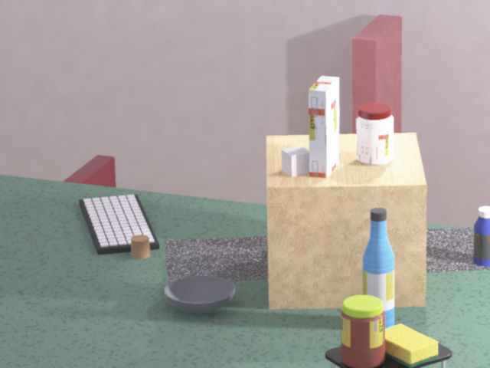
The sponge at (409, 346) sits 3.70 m from the camera.
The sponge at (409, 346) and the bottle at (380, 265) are 0.31 m apart.
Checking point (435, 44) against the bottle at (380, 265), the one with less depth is the bottle at (380, 265).
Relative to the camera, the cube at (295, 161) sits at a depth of 4.10 m.
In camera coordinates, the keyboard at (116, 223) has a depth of 4.54 m.
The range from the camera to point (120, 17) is 7.04 m.
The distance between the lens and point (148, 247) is 4.40 m.
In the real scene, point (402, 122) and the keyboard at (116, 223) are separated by 2.39 m, point to point.
